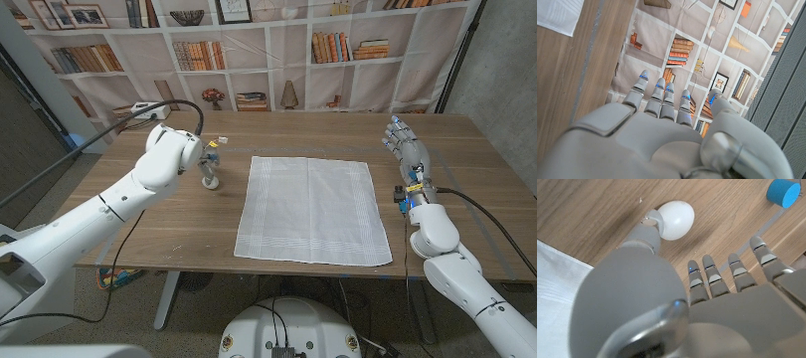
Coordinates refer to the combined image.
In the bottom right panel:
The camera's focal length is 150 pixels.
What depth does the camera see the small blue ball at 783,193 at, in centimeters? ~25.6 centimeters
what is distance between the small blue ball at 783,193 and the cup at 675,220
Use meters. ~0.199 meters
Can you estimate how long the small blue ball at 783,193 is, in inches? ~2.1 inches
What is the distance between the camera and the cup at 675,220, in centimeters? ~18.0 centimeters
